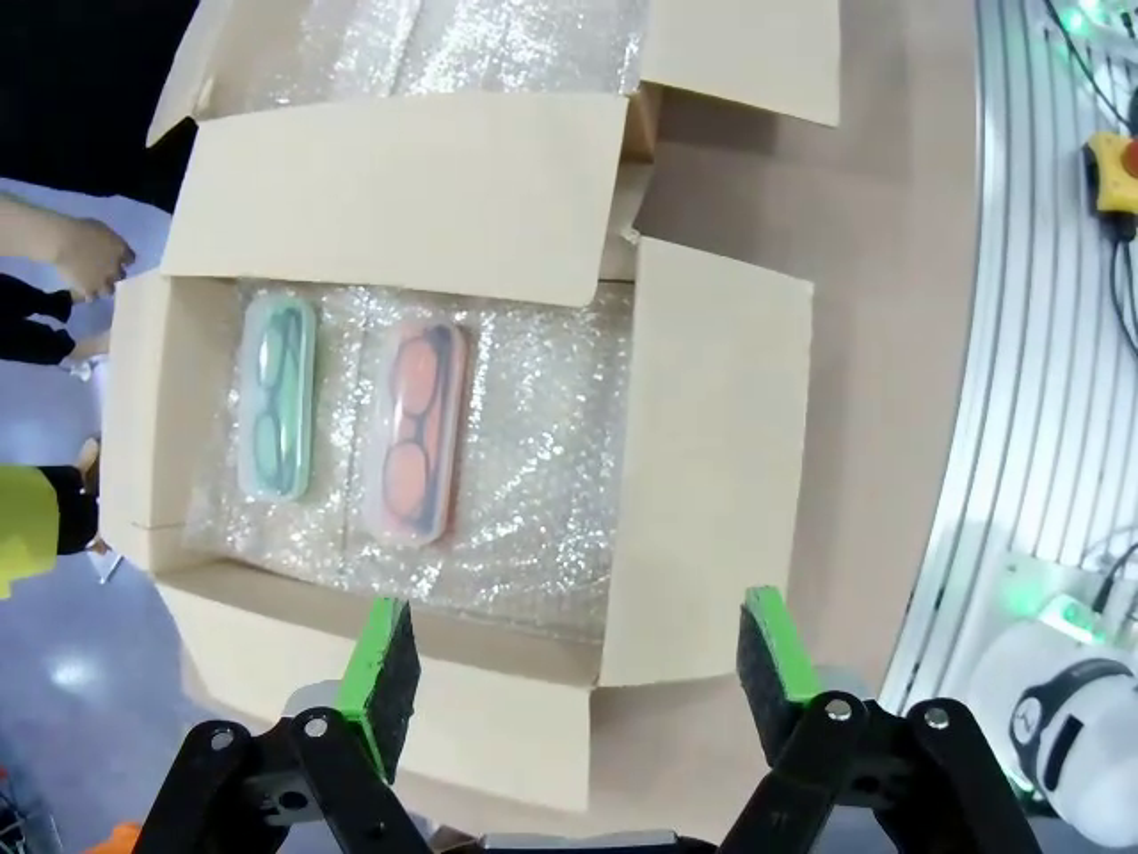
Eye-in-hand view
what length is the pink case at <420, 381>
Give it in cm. Around 16.7 cm
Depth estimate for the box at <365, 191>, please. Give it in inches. Around 15.3 in
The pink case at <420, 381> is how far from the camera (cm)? Around 47.4 cm
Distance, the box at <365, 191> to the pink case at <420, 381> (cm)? Around 14.9 cm
